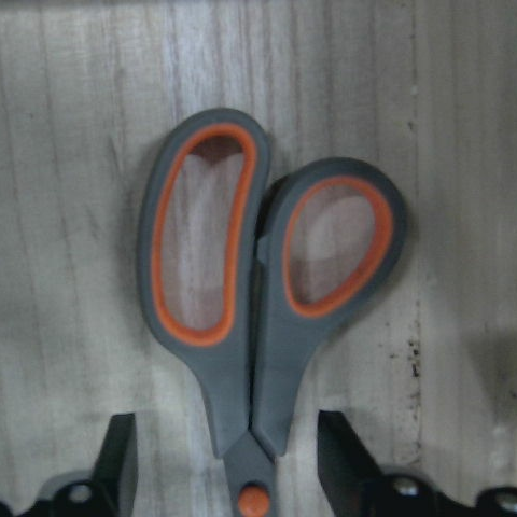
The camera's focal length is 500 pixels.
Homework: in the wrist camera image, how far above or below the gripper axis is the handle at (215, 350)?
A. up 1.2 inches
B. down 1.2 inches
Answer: A
